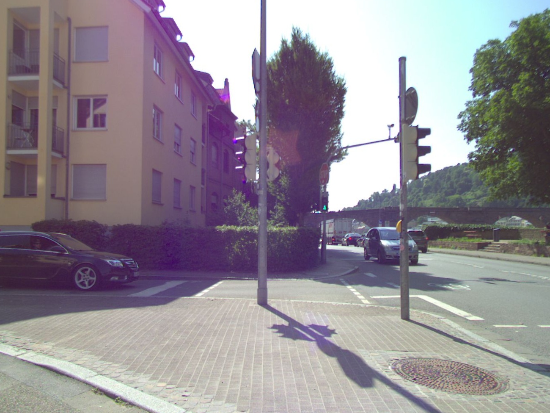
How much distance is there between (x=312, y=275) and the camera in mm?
14677

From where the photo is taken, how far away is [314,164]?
19659 mm

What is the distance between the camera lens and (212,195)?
3003 cm

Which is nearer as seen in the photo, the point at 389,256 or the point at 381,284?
the point at 381,284

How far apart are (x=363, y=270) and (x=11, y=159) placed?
1429 cm

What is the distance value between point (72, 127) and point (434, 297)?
1494 centimetres

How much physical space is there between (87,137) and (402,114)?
45.7 ft

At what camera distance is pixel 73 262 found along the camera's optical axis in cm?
1006

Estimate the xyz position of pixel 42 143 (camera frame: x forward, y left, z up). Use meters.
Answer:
(15.59, 8.84, 2.32)

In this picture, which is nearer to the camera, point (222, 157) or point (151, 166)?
point (151, 166)

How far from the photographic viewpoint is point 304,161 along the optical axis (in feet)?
64.2

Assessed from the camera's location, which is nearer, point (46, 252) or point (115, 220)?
point (46, 252)

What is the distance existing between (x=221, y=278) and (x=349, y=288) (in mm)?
4233

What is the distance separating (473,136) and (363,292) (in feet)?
87.0

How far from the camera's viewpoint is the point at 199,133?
27.0m

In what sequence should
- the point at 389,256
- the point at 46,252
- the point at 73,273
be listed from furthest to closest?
the point at 389,256, the point at 46,252, the point at 73,273

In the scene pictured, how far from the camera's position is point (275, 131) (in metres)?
20.0

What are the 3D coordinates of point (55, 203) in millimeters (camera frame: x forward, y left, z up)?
(16143, 8675, 106)

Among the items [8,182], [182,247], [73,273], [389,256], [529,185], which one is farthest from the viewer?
[529,185]

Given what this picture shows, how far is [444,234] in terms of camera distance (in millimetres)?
42743

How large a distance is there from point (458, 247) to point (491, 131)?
10853 mm

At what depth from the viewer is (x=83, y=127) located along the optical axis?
66.7ft

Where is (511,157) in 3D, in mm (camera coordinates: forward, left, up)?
(30111, -16125, 3232)
